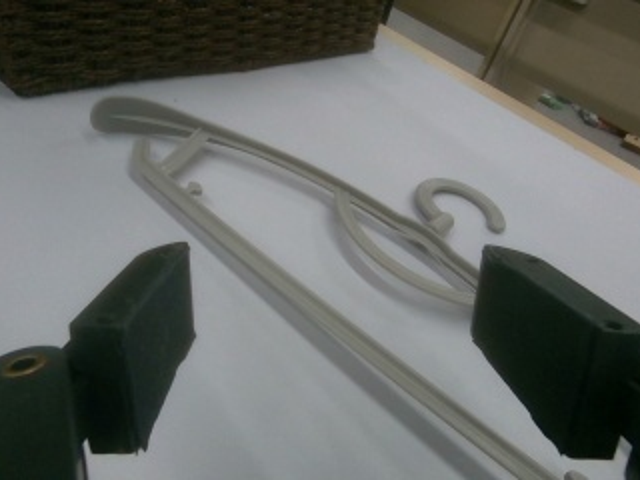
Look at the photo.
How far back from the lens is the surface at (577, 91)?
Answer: 1321mm.
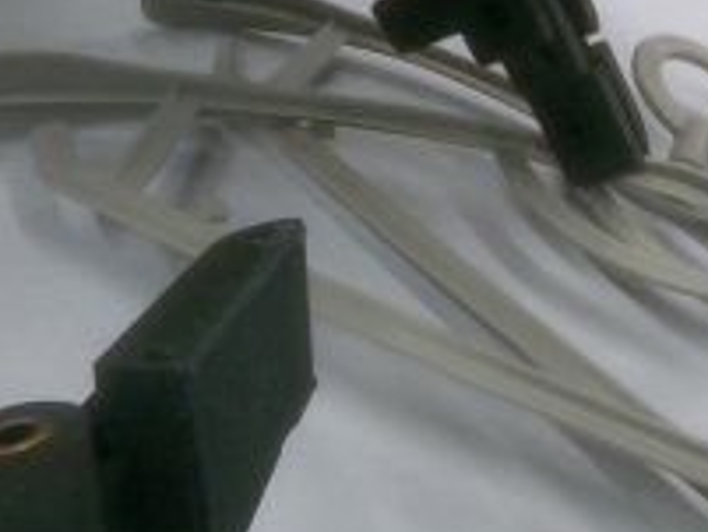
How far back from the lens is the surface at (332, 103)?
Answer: 265mm.
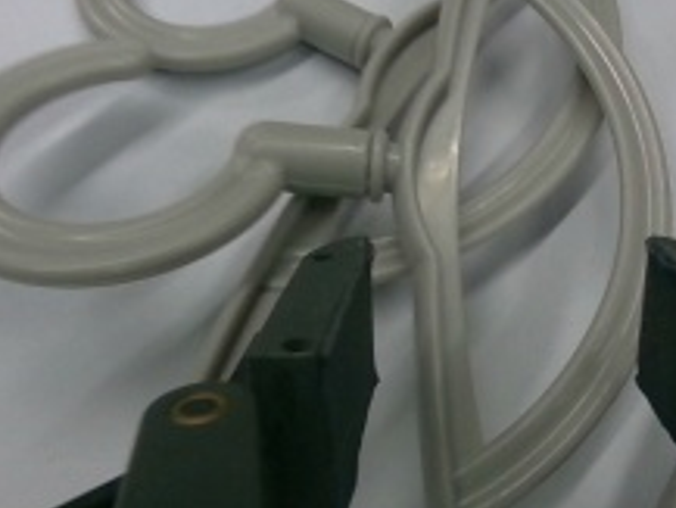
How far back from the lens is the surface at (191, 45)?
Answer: 163mm.
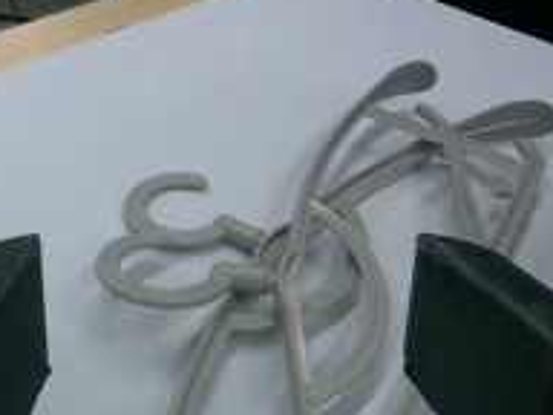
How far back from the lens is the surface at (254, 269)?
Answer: 293mm.
